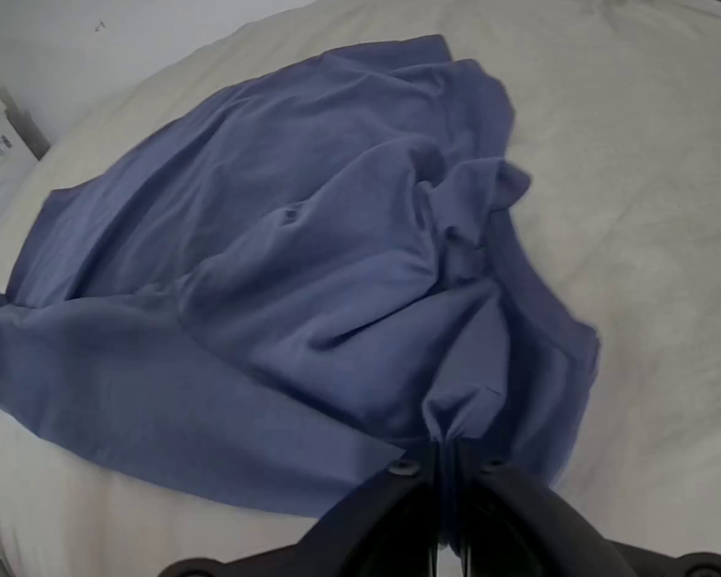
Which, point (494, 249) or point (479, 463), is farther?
point (494, 249)

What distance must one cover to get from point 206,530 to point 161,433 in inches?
2.23

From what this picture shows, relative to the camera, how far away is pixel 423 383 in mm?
133

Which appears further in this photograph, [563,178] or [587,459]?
[563,178]

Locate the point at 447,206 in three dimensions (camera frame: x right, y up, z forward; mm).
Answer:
(40, 39, 158)

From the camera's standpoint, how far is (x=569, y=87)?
0.675ft

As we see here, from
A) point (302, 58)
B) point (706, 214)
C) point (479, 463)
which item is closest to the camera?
point (479, 463)

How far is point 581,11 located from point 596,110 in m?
0.269

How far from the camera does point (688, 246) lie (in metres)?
0.121

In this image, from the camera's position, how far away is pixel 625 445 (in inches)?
3.87

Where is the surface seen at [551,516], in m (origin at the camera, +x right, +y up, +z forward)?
(0.036, -0.048, 0.054)

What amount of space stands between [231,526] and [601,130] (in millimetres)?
315

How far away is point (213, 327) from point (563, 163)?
221 mm

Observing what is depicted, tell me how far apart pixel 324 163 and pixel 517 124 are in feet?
0.427

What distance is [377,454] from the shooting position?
121 millimetres

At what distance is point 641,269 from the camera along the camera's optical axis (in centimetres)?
12.7

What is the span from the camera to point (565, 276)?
0.462ft

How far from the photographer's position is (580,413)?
0.108 metres

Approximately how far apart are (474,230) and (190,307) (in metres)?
0.162

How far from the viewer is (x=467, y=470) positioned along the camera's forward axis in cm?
7.8

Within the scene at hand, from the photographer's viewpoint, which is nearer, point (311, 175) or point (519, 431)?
point (519, 431)

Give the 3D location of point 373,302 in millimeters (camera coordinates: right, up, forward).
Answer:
(5, -6, 148)

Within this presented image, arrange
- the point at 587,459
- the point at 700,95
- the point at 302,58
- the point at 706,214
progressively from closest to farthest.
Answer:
1. the point at 587,459
2. the point at 706,214
3. the point at 700,95
4. the point at 302,58
